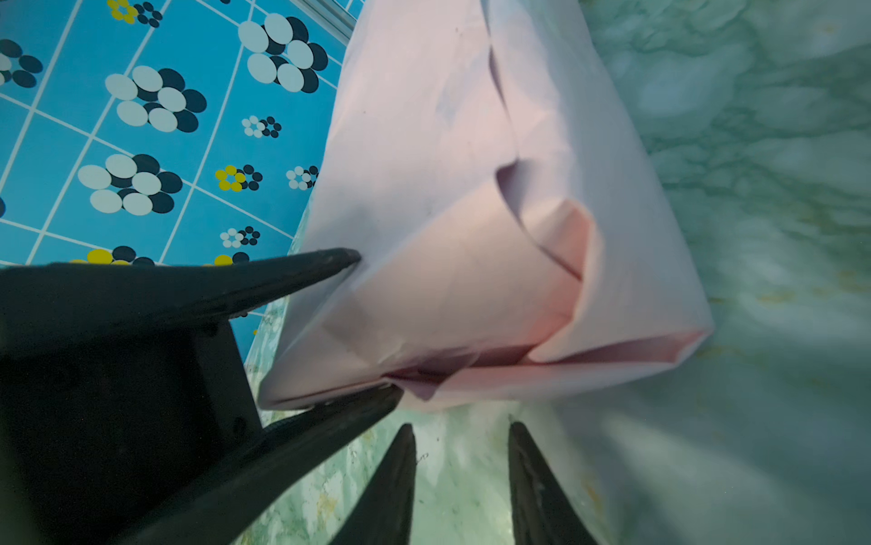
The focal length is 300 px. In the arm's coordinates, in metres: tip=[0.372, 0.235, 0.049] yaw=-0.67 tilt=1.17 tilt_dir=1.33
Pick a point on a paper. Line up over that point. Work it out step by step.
Paper: at (470, 154)
Going straight down, the gripper lands at: (527, 440)
Error right in the image: about 0.046 m (measured in the arm's xy plane; from this camera angle, the point appears left of the landing spot)
Error up in the image: about 0.049 m
Image right, in the arm's axes = (cos(yaw), sin(yaw)) = (cos(-0.67), sin(-0.67)) = (0.784, -0.621)
Image up, in the arm's axes = (-sin(yaw), cos(yaw)) = (0.621, 0.784)
Move = error right * image right + error up * image up = 0.046 * (0.784, -0.621) + 0.049 * (0.621, 0.784) = (0.066, 0.010) m
Target = tip + move = (0.372, 0.235) + (0.066, 0.010) = (0.438, 0.245) m
Distance to move = sqrt(0.066^2 + 0.010^2) = 0.067 m
Already lined up (within 0.02 m)? 0.067 >= 0.02, so no
